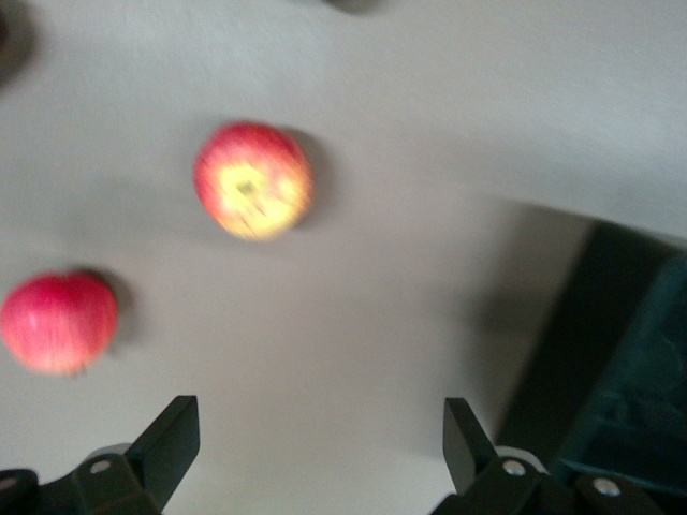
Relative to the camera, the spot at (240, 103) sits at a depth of 30 cm.
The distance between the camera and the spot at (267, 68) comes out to 29 cm.
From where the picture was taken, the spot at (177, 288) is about 35 cm away.
